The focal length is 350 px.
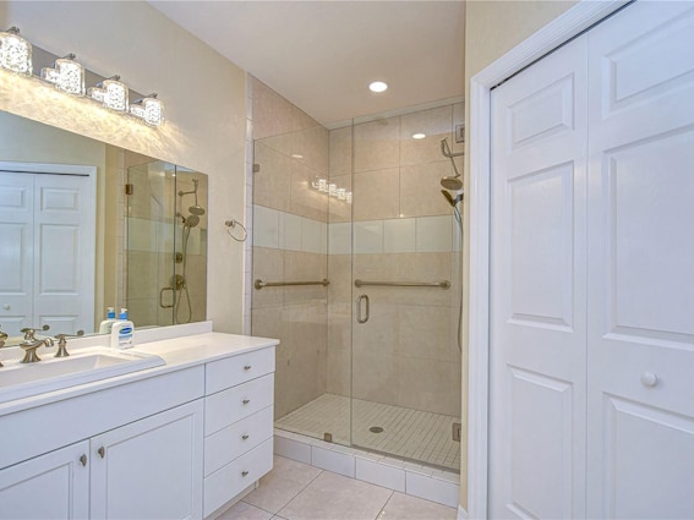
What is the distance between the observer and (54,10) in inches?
60.6

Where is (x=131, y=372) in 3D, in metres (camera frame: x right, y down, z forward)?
(-0.78, 0.41, 1.28)

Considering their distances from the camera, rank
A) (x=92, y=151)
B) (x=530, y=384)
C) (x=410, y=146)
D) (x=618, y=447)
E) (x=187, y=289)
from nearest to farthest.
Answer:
(x=618, y=447) < (x=530, y=384) < (x=92, y=151) < (x=187, y=289) < (x=410, y=146)

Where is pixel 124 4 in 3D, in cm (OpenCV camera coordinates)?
(-112, -129, 179)

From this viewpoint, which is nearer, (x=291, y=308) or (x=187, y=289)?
(x=187, y=289)

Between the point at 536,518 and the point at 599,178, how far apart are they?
1296 millimetres

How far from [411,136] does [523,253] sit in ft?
5.15

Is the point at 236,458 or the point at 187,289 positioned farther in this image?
the point at 187,289

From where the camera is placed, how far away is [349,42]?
2.19m

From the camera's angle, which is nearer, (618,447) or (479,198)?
(618,447)

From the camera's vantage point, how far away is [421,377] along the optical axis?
2.66 meters

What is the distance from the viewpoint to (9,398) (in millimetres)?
1003

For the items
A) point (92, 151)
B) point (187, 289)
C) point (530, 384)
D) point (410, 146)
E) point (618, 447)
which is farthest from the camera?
point (410, 146)

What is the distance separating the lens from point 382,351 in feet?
9.07

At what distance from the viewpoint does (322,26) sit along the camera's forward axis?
2.06 m

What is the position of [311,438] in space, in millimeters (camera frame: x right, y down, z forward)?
(-230, 1170, 2288)

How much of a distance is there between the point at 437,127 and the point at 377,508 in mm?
2395

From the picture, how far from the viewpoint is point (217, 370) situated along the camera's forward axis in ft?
5.19

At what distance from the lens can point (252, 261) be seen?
2579mm

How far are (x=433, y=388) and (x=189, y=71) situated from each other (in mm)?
2686

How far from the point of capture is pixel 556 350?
127 cm

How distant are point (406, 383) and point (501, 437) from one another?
4.16 ft

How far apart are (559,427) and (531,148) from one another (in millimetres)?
1067
